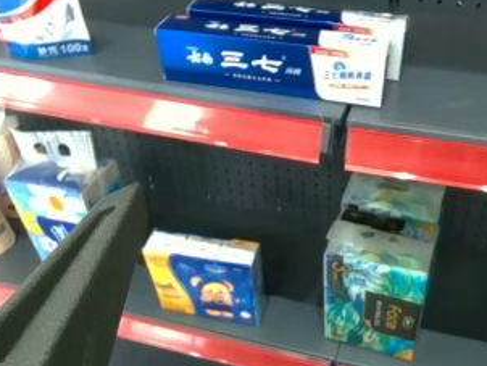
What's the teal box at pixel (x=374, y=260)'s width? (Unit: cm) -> 12.9 centimeters
